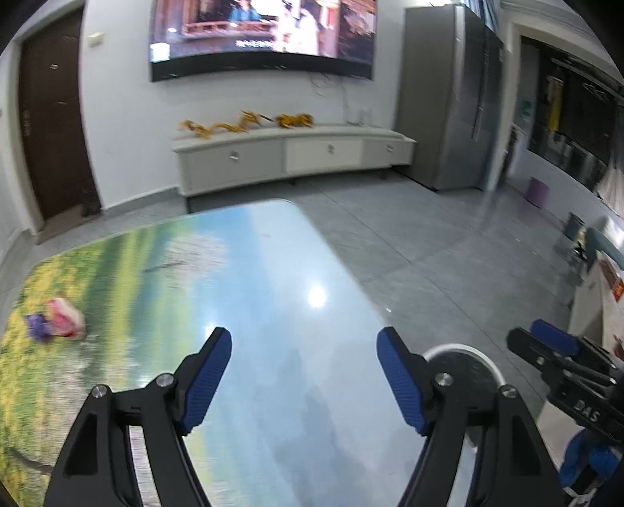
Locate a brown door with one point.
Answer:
[54,114]

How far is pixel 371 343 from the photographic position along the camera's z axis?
226mm

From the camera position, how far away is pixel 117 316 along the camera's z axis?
0.22 m

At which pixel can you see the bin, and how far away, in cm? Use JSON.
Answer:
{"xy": [461, 368], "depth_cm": 43.9}

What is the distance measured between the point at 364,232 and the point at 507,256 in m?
1.00

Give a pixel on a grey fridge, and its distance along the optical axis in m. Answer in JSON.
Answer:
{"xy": [449, 99], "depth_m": 1.405}

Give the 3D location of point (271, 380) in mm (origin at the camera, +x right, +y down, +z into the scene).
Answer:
(-34, 109, 190)

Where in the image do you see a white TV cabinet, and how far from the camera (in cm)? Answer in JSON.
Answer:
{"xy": [291, 154], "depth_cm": 144.1}

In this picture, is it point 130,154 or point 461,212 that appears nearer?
point 130,154

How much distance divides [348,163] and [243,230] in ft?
4.90

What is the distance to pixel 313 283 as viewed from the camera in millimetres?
287

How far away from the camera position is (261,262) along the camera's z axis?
0.31 meters

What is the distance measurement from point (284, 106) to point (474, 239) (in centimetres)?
153.2

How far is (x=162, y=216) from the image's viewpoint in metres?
1.30

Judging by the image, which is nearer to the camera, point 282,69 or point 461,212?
point 282,69

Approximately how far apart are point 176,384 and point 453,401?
0.09 m

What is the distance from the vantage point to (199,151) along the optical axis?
3.748ft

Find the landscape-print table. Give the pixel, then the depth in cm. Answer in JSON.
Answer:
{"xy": [227, 283], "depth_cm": 27.8}

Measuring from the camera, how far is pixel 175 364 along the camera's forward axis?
0.19 metres

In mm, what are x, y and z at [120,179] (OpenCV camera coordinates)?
(-1244, -500, 1198)

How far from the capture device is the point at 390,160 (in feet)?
6.02

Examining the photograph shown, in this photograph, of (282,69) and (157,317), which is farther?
(282,69)
